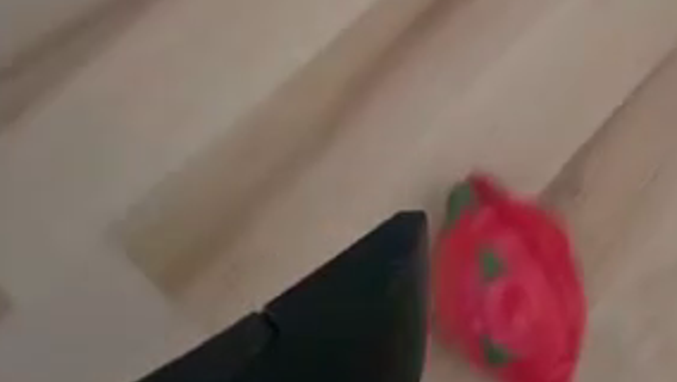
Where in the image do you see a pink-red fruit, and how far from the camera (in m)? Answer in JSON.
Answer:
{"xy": [508, 280], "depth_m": 0.239}

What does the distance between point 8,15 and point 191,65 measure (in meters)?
0.05

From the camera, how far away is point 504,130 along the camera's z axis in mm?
282

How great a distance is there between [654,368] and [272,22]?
0.631 feet

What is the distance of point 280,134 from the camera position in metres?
0.27

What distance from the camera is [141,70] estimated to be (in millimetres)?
262

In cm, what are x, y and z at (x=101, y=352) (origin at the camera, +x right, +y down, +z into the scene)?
(-6.8, 4.7, 25.6)

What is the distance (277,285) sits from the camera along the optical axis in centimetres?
26.6

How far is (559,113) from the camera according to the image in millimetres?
286

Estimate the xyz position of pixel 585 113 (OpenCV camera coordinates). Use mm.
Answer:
(95, -30, 288)

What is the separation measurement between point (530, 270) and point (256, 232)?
9.0 cm

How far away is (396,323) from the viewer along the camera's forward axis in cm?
8.7

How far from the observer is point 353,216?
0.890 feet

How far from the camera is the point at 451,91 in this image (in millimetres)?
279

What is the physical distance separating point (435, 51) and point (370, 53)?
0.078ft

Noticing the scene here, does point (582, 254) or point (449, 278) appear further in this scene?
point (582, 254)

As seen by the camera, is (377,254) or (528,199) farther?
(528,199)

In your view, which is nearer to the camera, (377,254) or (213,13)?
(377,254)
